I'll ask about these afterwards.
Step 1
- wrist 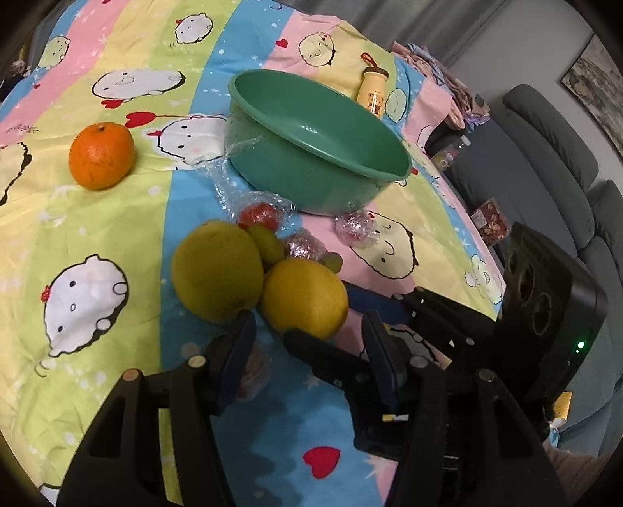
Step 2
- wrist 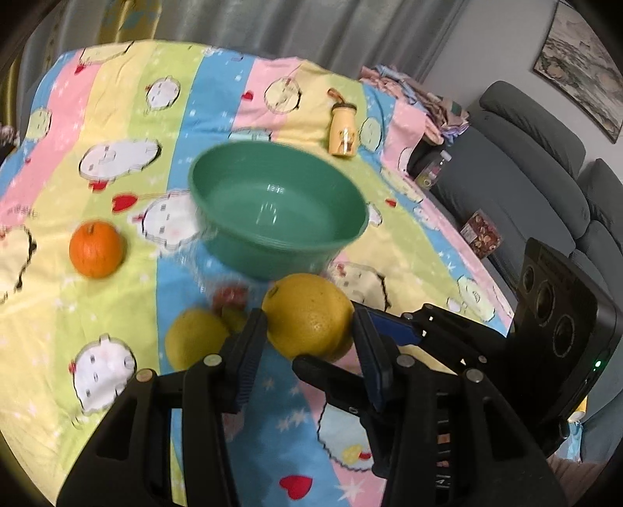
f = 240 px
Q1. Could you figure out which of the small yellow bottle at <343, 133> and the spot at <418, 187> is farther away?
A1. the spot at <418, 187>

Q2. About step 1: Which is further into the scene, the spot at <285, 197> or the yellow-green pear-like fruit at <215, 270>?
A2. the spot at <285, 197>

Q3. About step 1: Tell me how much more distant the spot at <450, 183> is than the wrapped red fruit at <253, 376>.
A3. 59.8 centimeters

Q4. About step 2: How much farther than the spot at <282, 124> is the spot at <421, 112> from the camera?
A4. 12.1 centimeters

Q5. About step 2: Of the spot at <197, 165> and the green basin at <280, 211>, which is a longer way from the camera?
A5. the green basin at <280, 211>

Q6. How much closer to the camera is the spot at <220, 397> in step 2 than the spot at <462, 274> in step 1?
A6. 25.7 centimeters

